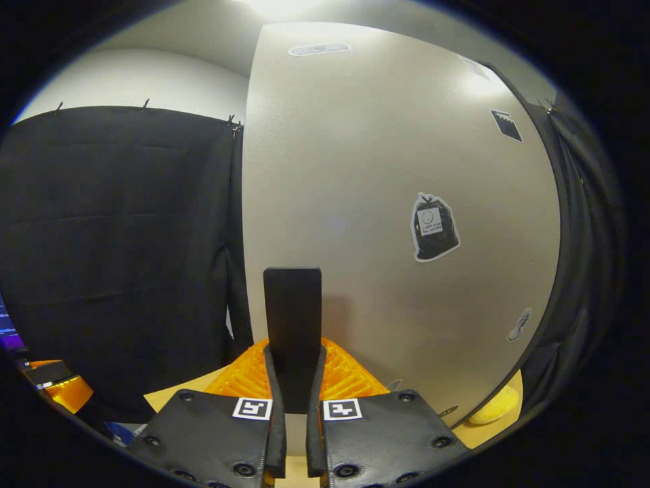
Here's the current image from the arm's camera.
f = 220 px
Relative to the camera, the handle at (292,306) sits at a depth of 11.2cm.
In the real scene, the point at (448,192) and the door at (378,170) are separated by 5.9cm, point to point.
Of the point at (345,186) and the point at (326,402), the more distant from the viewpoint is the point at (345,186).
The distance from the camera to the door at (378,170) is 15.8cm.
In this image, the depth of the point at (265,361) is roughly 9.7cm.
